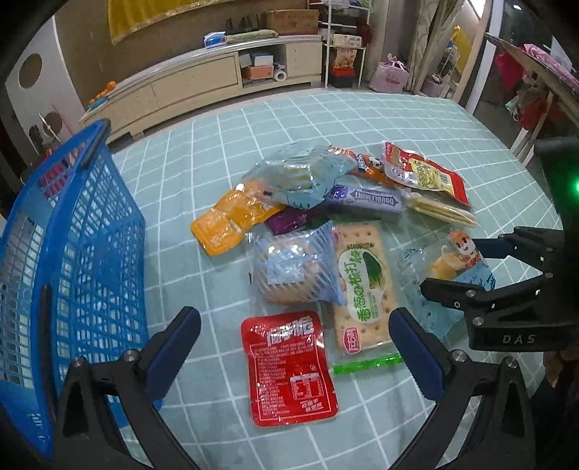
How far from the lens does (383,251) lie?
16.9 centimetres

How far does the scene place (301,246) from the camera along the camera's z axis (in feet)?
0.53

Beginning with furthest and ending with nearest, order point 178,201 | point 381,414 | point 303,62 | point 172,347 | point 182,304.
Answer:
point 303,62
point 178,201
point 182,304
point 381,414
point 172,347

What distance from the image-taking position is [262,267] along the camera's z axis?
0.516 feet

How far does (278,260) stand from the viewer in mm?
157

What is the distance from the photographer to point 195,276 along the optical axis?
17.6cm

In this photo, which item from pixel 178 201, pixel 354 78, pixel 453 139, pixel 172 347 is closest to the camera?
pixel 172 347

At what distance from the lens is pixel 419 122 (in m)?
0.31

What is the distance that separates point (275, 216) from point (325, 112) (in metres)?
0.23

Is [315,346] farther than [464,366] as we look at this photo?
Yes

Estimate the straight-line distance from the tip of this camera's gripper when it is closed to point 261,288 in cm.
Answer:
3.2

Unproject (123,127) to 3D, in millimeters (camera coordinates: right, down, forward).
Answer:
(-1107, -753, 979)

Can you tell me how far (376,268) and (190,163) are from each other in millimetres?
248

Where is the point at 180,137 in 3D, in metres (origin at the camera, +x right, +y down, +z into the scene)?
(-0.178, -0.165, 0.290)

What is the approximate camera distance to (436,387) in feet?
0.18

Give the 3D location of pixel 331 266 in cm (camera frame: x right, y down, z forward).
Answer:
(2.7, 1.7, 15.3)

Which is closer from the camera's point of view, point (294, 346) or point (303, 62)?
point (294, 346)

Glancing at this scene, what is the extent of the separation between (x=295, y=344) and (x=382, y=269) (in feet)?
0.28

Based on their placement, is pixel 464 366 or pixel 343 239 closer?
pixel 464 366

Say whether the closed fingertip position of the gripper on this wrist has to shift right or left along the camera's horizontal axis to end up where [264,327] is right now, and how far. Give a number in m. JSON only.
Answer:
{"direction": "left", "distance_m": 0.021}

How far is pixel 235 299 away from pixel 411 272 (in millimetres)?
143

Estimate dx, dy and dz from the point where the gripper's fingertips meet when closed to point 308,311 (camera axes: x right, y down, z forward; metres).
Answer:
(0.011, 0.016, 0.026)

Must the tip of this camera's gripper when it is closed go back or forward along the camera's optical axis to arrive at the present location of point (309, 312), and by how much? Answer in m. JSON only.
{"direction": "forward", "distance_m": 0.025}

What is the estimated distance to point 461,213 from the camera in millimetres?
173

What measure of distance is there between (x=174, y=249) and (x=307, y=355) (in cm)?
15.0

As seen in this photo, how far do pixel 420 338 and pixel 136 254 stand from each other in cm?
22.9

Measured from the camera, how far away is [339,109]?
0.32 metres
